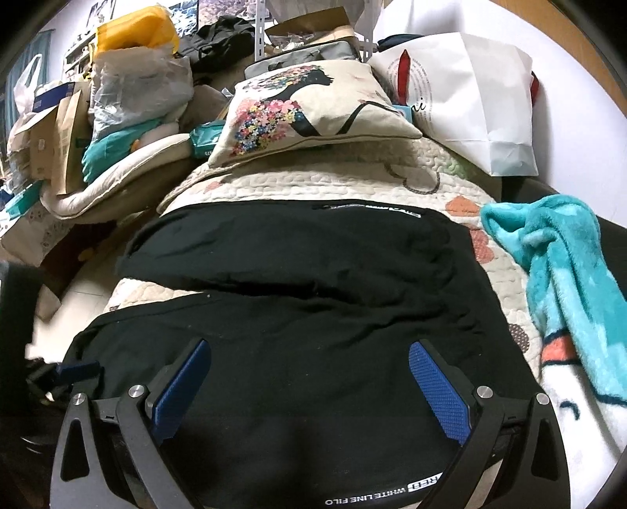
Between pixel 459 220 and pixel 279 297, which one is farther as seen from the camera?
pixel 459 220

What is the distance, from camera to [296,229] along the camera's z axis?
0.300 m

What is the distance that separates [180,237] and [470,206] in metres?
0.483

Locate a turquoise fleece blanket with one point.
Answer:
(564, 274)

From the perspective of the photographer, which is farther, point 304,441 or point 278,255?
point 278,255

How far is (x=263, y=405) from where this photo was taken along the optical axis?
0.149 m

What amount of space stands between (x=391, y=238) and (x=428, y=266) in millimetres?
57

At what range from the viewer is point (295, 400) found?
0.502ft

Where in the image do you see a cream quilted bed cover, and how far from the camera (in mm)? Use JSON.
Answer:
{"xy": [314, 184], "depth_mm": 398}

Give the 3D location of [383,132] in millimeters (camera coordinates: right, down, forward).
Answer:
(124, -229, 344)

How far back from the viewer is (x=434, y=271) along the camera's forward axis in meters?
0.247

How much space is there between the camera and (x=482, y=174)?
0.416m

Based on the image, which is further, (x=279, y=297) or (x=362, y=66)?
(x=362, y=66)

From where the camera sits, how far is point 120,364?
159 mm

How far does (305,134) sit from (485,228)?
33.4cm

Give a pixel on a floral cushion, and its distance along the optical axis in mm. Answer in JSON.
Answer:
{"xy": [306, 110], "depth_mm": 346}

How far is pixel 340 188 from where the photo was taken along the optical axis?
1.301ft

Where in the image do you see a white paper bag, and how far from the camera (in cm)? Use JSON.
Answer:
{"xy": [470, 102], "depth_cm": 31.4}

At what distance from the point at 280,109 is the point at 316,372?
1.318 ft

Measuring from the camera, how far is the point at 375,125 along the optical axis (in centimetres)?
33.7

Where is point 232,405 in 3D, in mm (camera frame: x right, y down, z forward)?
(-56, 99, 148)
